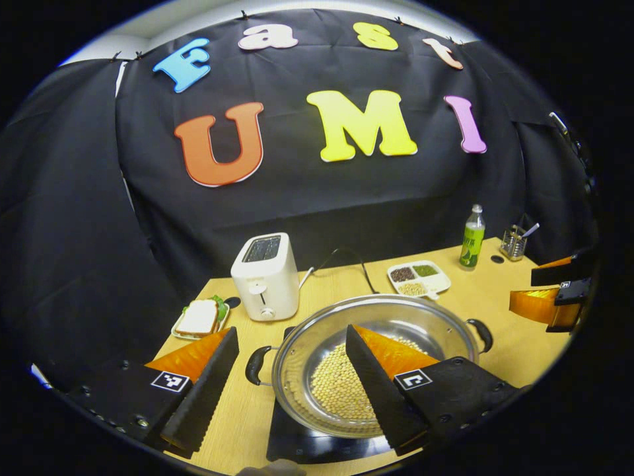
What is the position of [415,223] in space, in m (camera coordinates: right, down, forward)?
(0.368, -0.063, 0.724)

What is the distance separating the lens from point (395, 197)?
68.3cm

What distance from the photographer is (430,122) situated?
1.929ft

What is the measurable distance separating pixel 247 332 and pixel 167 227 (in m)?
0.530

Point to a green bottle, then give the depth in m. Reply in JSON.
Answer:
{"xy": [473, 246], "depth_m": 0.477}

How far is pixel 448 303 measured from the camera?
41.9cm

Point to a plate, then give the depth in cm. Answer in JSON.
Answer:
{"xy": [179, 336], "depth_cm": 37.6}

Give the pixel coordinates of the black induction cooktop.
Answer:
[304,445]

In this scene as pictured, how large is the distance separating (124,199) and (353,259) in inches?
34.30

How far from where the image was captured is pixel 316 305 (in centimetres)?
51.4

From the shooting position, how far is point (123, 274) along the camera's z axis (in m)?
0.477

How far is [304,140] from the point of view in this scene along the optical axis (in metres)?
0.593

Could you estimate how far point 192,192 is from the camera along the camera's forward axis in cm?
60.5

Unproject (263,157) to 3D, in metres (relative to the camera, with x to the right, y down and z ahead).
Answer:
(-0.160, -0.285, 0.599)

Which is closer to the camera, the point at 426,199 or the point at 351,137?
the point at 351,137

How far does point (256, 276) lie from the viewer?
0.406 m

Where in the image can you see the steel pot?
(402, 319)

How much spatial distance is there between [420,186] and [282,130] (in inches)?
20.18

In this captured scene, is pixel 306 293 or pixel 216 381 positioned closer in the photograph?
pixel 216 381

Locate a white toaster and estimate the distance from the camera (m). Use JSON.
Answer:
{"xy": [266, 276], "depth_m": 0.408}

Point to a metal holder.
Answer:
(512, 242)

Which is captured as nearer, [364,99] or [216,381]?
[216,381]

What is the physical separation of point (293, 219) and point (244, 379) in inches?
21.14
